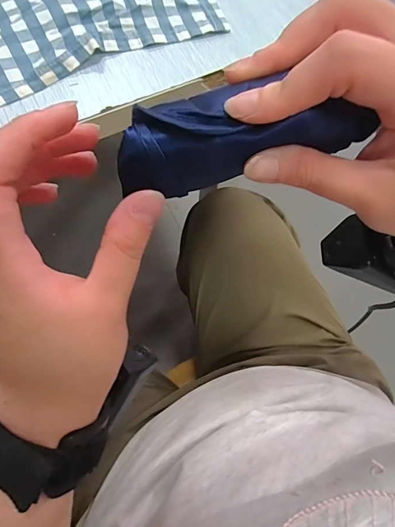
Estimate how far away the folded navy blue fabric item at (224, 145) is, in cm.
14.5
